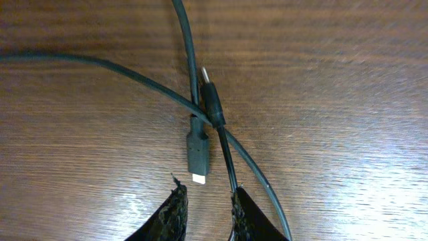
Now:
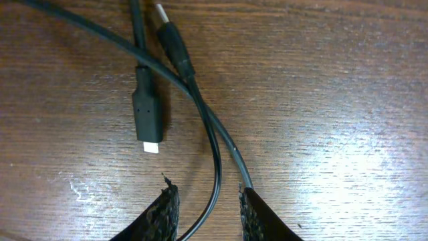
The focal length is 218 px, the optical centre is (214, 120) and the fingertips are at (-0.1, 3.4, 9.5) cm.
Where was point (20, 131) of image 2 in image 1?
[101, 158]
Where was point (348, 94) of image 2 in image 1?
[379, 131]
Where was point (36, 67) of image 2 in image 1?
[118, 111]
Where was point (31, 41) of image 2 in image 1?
[117, 92]
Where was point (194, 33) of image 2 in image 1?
[241, 83]
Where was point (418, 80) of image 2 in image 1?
out of view
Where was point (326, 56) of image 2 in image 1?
[355, 99]
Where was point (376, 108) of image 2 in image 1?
[408, 145]
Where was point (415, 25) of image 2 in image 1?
out of view
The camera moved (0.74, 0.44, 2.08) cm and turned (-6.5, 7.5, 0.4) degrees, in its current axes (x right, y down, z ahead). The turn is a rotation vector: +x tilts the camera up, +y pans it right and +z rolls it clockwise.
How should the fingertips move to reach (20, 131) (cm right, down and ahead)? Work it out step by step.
Match in image 1: (101, 158)
Lens distortion: small
With the camera's turn undone = (101, 158) rotated by (6.5, -7.5, -0.4) degrees = (64, 136)
Shift in x = 64 − 20 = 44 px
Pixels from centre = 64 − 214 = -150 px
Depth = (focal length × move right − pixels from centre × move ahead) / shift = (218 × 0.74 − (-150) × 2.08) / 44 = (161.32 − (-312)) / 44 = 473.32 / 44 = 10.8 cm
Right of the camera ≈ -9.8 cm
Down from the camera ≈ 0.5 cm
Offset = (right, down, depth) − fingertips = (-9.8, 0.5, 10.8) − (-0.1, 3.4, 9.5) = (-9.7, -2.9, 1.3) cm
Would the fingertips close on that exact spot? no
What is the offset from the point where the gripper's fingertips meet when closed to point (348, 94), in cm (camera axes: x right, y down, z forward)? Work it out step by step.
Match in image 1: (379, 131)
Lens distortion: small, but the parallax is too slight for a reliable depth
Estimated depth ≈ 10.1 cm
Right of the camera = (x − centre x) × depth / focal length = (348 − 214) × 10.1 / 218 = 6.2 cm
Down from the camera = (y − centre y) × depth / focal length = (94 − 120) × 10.1 / 218 = -1.2 cm
Offset = (right, down, depth) − fingertips = (6.2, -1.2, 10.1) − (-0.1, 3.4, 9.5) = (6.3, -4.6, 0.6) cm
Would the fingertips close on that exact spot? no
